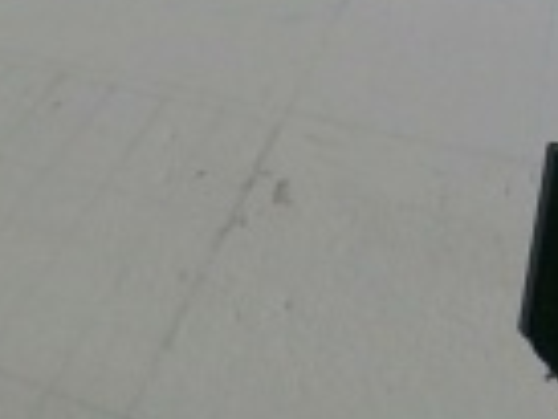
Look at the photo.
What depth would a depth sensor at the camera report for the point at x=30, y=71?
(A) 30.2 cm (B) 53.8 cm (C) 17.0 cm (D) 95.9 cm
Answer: A
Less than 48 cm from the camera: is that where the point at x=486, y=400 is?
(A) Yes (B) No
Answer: A
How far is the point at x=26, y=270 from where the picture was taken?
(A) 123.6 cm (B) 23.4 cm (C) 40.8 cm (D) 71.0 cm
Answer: B
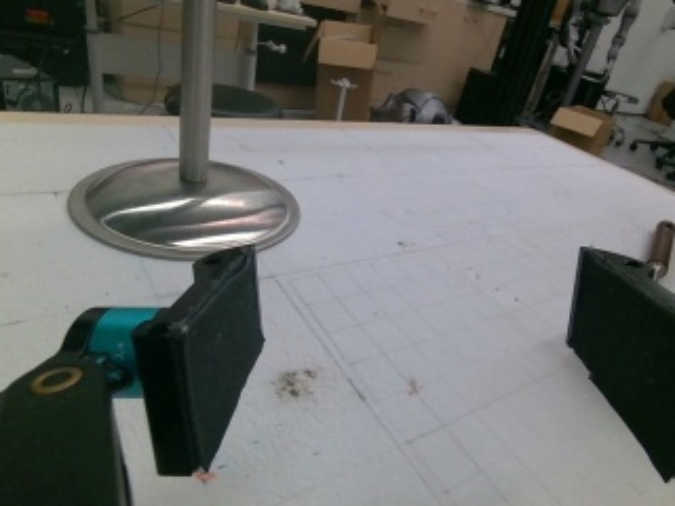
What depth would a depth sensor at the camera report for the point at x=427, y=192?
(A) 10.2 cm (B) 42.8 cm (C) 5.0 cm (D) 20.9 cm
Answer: B
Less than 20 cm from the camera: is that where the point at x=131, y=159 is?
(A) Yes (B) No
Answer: B
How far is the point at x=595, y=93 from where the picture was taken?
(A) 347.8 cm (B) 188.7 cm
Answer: A
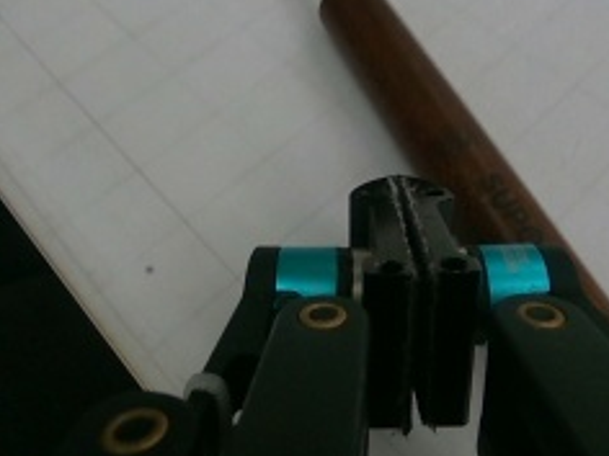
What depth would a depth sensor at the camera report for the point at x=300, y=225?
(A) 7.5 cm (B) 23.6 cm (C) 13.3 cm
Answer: C
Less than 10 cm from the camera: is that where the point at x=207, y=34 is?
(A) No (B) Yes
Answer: A
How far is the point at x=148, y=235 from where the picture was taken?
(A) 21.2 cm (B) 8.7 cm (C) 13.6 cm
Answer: C
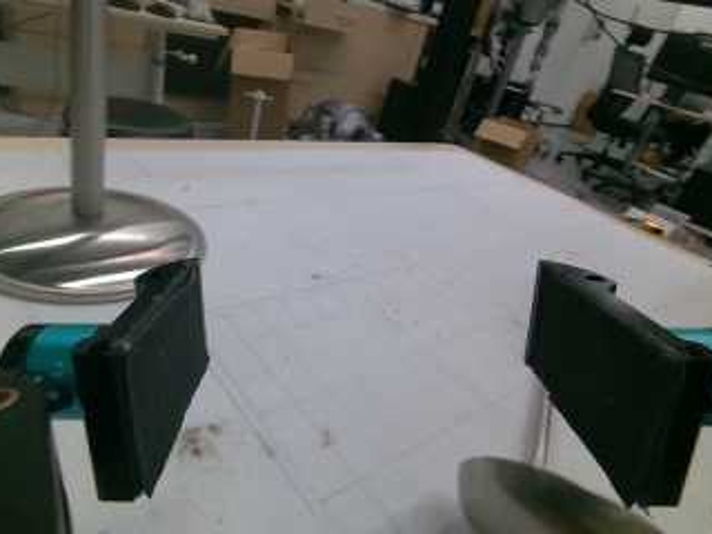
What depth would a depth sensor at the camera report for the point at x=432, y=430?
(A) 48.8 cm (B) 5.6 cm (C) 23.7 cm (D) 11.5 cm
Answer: C
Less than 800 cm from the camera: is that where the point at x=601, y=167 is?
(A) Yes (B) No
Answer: A
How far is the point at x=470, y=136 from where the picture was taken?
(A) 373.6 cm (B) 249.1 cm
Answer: A
